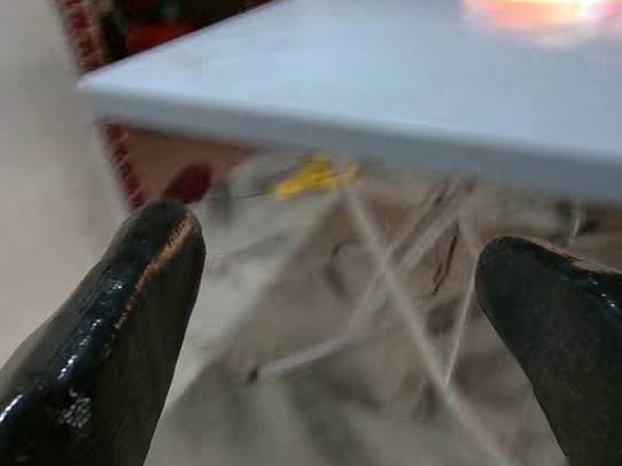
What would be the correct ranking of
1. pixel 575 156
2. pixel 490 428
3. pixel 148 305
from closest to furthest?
1. pixel 148 305
2. pixel 575 156
3. pixel 490 428

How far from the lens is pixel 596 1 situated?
0.930 m

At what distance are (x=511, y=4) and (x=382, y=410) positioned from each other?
89.3 cm

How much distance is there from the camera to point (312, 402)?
103.0 cm

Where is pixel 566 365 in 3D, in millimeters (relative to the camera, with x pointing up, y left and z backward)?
(-22, -42, -77)

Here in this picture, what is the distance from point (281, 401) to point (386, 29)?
0.802m

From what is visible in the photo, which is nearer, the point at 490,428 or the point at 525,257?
the point at 525,257

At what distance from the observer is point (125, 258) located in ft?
0.244

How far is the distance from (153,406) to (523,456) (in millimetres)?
993

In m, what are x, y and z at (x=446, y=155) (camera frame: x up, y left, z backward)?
(0.076, -0.133, -0.455)

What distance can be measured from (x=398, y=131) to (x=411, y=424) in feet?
2.344

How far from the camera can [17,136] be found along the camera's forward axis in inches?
37.51

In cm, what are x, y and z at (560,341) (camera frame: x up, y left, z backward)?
(-1.8, -4.2, -7.8)

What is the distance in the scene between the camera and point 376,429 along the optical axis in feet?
3.164

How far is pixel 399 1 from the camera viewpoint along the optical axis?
102.6 cm

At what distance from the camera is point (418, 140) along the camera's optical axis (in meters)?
0.460

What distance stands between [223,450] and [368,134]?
2.492ft

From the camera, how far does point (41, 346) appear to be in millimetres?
60

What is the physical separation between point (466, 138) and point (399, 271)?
0.367 m

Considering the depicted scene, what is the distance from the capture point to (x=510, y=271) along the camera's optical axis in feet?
0.313

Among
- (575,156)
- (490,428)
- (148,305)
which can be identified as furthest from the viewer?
(490,428)

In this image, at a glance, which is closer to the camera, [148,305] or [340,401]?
[148,305]

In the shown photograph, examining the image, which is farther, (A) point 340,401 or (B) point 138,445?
(A) point 340,401
